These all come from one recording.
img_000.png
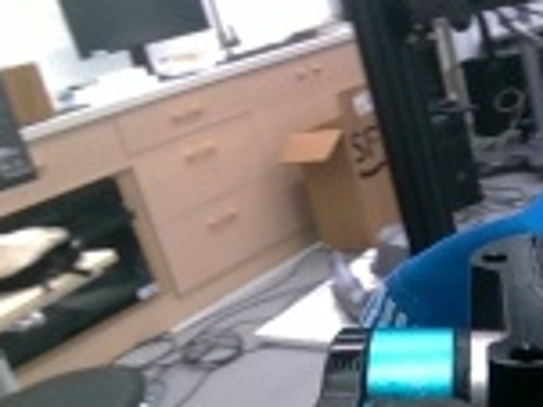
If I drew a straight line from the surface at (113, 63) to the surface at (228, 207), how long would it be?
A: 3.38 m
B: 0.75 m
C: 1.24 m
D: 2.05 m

B: 0.75 m

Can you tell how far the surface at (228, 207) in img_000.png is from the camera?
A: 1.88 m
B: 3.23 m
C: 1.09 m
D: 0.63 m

B: 3.23 m

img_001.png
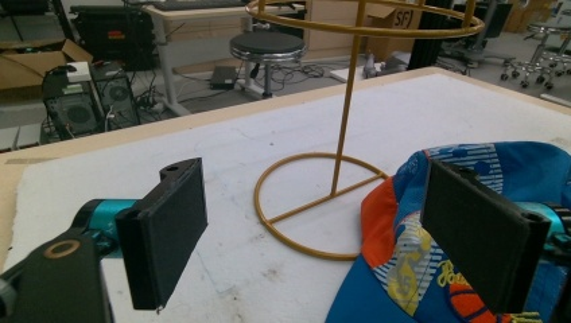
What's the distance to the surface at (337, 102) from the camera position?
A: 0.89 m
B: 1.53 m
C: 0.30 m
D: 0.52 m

D: 0.52 m

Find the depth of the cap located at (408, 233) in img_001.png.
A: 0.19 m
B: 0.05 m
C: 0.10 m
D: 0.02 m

A: 0.19 m

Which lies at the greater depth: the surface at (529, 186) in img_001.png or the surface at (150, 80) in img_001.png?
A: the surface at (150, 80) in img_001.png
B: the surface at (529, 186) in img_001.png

A: the surface at (150, 80) in img_001.png

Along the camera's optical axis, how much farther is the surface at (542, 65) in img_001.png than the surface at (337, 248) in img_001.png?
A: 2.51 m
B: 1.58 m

A: 2.51 m

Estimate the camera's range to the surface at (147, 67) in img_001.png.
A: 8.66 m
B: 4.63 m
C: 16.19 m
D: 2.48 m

D: 2.48 m

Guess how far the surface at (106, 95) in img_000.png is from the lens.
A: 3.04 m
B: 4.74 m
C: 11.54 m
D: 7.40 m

A: 3.04 m

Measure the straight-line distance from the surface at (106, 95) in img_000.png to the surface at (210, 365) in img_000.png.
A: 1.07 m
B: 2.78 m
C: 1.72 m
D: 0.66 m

A: 1.07 m

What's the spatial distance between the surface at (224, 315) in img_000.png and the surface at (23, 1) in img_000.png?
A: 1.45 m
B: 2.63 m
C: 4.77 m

A: 1.45 m

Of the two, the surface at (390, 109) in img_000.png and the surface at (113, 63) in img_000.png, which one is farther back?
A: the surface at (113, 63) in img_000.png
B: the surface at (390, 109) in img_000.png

A: the surface at (113, 63) in img_000.png

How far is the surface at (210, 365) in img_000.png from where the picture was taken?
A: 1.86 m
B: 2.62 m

B: 2.62 m

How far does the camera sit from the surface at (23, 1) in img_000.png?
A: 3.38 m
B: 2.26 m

A: 3.38 m

